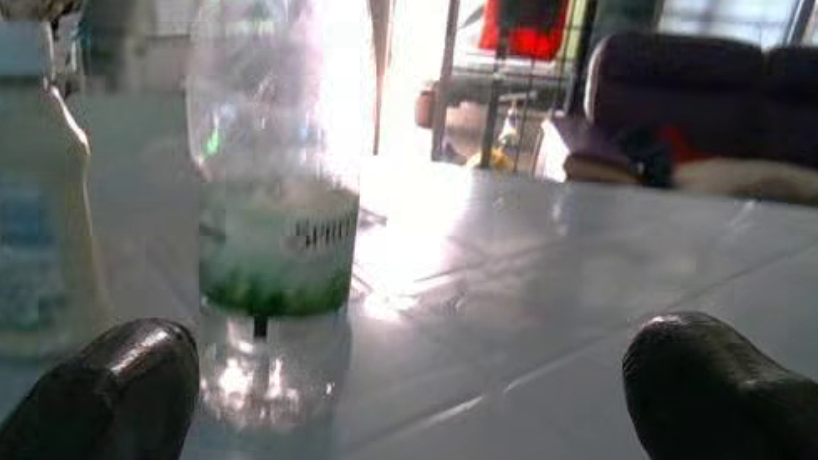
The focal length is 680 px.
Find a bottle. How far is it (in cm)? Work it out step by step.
Location: (15, 149)
Edge pixels: (1, 22), (39, 355)
Size in the image = sqrt((39 - 1)^2 + (355 - 22)^2) = 335 px
True size ≈ 13.2 cm
Distance = focal length * true size / size in the image = 680 * 13.2 / 335 = 26.8 cm
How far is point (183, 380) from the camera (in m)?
0.09
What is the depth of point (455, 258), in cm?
45.5
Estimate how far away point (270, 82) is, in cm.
21.2
